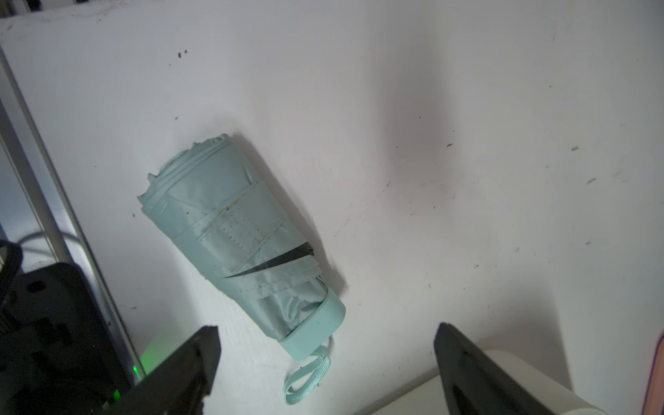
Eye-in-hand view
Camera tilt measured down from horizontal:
77 degrees
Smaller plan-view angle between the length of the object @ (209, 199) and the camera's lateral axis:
62 degrees
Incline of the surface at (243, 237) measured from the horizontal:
16 degrees
